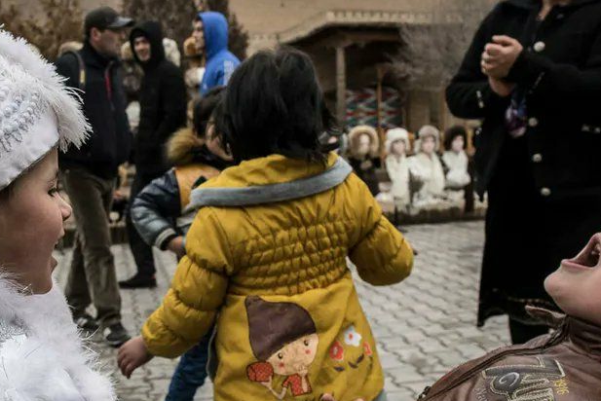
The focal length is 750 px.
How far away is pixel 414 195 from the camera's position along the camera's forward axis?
12.3m

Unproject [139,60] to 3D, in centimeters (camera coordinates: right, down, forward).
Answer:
(-142, -123, 656)

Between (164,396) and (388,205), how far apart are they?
783cm

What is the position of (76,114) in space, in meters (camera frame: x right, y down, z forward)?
(-0.41, -0.16, 1.36)

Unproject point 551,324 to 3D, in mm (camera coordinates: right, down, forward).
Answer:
(514, 256, 1580)

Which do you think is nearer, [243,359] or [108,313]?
[243,359]

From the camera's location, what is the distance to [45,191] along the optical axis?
4.28 ft

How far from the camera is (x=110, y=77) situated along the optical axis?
19.3ft

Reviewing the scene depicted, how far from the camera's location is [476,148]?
3.47m

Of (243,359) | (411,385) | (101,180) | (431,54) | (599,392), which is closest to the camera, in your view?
(599,392)

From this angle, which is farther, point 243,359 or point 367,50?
point 367,50

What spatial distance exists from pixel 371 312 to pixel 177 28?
527 inches

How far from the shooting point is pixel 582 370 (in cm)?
128

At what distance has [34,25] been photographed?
15098 mm

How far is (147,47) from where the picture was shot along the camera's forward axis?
6.35 meters

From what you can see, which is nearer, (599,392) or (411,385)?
(599,392)

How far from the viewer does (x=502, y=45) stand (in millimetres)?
2984

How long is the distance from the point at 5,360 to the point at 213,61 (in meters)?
4.64

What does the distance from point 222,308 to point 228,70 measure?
11.2ft

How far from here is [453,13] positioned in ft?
77.5

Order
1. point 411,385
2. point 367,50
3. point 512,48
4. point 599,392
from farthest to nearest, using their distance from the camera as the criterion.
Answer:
1. point 367,50
2. point 411,385
3. point 512,48
4. point 599,392

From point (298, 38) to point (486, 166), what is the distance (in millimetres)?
23083

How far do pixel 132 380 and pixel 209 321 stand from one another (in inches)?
108
